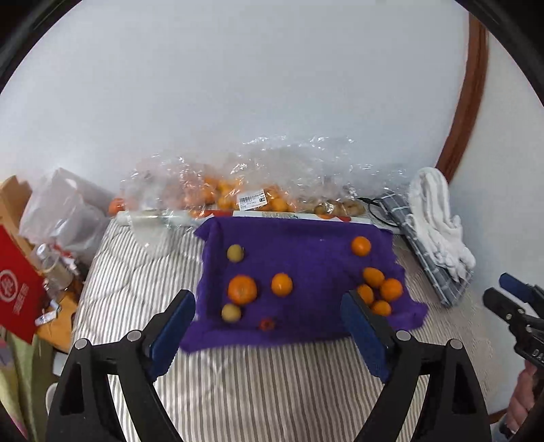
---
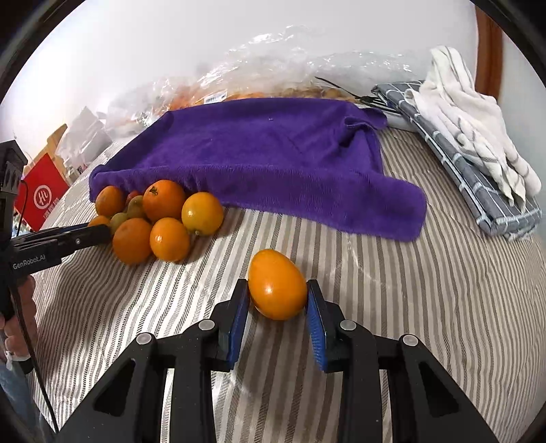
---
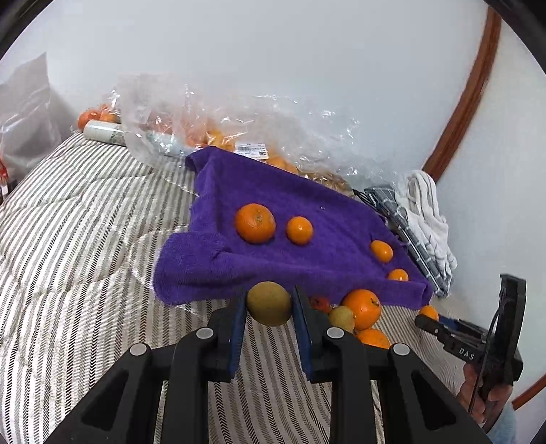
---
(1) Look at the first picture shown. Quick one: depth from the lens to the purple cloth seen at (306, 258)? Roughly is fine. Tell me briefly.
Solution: Depth: 0.36 m.
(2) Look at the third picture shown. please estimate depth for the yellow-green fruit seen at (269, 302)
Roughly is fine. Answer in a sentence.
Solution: It's 0.10 m away.
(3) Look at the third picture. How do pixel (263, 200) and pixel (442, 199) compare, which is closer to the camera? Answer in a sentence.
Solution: Pixel (263, 200) is closer to the camera.
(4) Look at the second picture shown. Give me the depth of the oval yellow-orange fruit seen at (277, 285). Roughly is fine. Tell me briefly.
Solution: 0.10 m.
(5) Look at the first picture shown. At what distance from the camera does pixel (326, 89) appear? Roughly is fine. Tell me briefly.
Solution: Estimated at 0.35 m.
